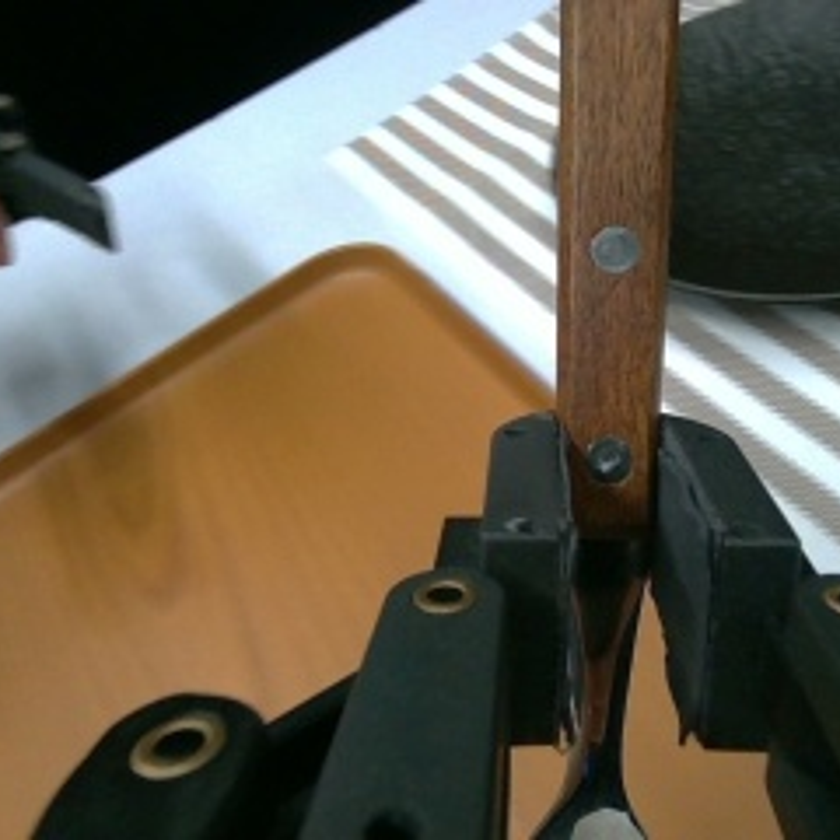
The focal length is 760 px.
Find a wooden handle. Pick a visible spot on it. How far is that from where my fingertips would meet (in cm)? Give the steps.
Where the fingertips would meet: pixel (591, 464), depth ≈ 11.2 cm
Wooden handle: pixel (638, 127), depth ≈ 8.1 cm
Forward = object depth - fingertip depth = 8.1 - 11.2 = -3.1 cm
Right of the fingertips ≈ 0.3 cm
Down from the fingertips ≈ -3.8 cm
Total distance = sqrt(forward^2 + right^2 + down^2) = sqrt((-3.1)^2 + 0.3^2 + (-3.8)^2) = 4.9 cm
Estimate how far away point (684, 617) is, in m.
0.079
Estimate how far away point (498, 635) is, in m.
0.062
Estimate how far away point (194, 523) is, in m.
0.278
